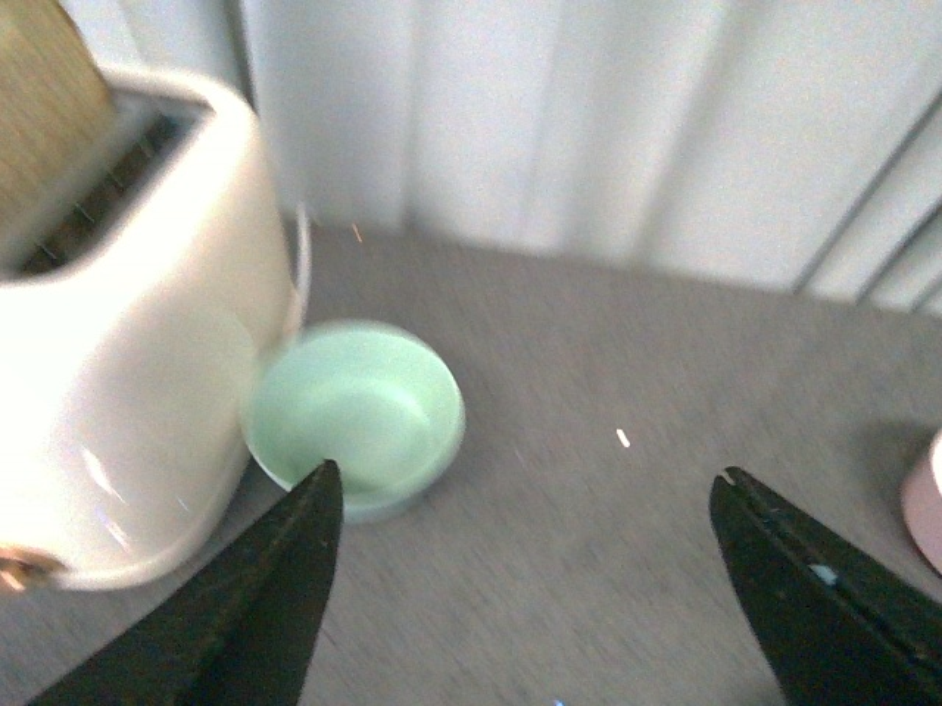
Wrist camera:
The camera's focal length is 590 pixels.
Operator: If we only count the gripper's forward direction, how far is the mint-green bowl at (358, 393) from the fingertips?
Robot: 24.2cm
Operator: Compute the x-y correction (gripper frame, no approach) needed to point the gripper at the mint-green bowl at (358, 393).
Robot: 8.1cm left, 13.9cm down
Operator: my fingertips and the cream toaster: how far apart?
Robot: 17.5cm
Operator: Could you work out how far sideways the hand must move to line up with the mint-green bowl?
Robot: 8.1cm left
